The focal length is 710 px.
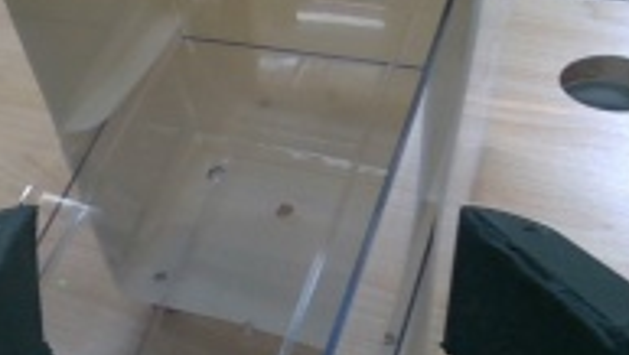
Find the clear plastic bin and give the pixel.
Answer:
(239, 226)

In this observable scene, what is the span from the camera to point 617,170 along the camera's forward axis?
0.355m

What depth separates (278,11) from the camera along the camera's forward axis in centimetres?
29.5

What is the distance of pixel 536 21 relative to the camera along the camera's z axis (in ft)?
1.481

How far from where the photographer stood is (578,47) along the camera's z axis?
1.412 feet

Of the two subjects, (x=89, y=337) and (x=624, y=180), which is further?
(x=624, y=180)

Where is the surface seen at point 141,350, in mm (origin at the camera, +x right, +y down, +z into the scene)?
(-71, 71, 283)

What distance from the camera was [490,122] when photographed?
38.4 cm

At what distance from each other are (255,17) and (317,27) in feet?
0.084

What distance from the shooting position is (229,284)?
29.3 centimetres

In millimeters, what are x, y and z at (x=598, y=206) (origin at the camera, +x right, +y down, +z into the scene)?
(122, 14, 338)

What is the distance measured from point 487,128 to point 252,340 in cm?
17.1

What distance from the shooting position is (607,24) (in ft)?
1.461

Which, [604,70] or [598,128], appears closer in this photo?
[598,128]

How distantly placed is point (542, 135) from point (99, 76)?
0.229 meters

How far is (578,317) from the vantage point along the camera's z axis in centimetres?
7.8

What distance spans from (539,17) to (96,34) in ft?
0.998
